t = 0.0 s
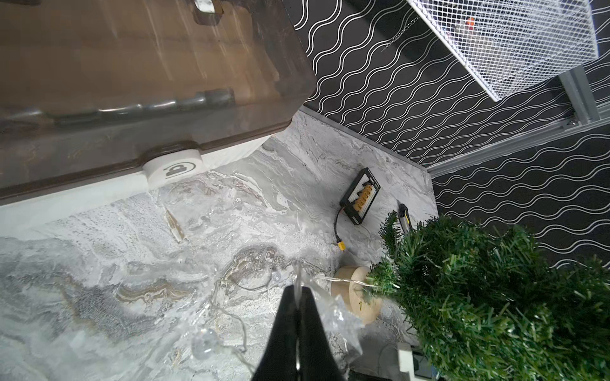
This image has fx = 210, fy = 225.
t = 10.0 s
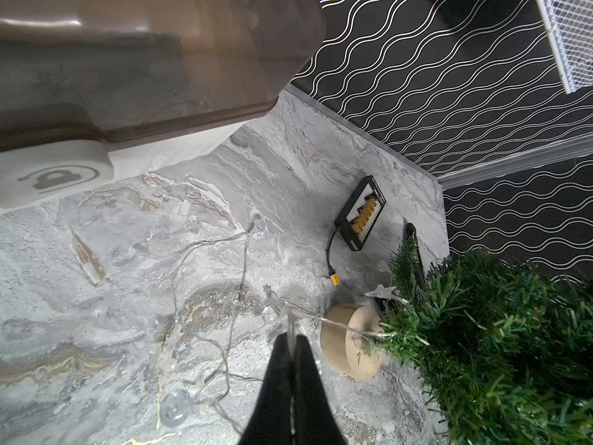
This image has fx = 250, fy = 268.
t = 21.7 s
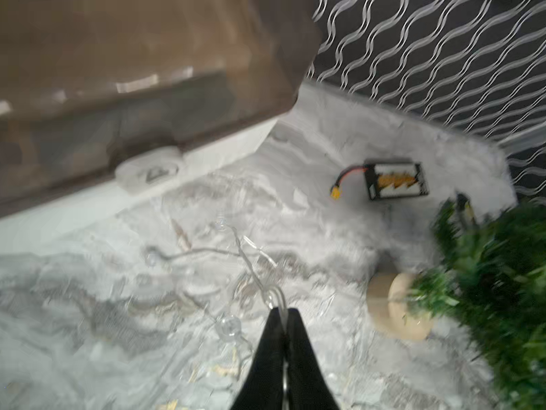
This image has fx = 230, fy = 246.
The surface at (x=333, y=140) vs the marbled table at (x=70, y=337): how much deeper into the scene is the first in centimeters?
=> 16.7
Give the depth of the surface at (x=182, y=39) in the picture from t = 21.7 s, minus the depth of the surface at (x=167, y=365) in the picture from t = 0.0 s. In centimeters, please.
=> -12.3
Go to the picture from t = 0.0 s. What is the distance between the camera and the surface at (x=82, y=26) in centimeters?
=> 12.5
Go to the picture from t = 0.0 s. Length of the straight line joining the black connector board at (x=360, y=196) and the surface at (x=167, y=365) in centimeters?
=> 44.3
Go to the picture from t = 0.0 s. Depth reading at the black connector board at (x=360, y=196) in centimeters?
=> 52.6
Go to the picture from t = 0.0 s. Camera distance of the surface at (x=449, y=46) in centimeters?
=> 27.1
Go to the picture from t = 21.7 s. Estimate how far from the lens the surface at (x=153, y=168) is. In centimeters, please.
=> 17.7
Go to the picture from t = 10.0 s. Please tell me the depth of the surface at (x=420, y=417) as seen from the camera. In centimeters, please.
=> 52.3
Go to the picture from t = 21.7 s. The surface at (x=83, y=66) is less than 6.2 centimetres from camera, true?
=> No.
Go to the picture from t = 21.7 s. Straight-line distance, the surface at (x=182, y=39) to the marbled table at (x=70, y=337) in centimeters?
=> 30.4
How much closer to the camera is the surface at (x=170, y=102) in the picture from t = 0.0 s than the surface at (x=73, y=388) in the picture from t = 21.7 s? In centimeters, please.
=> 11.1
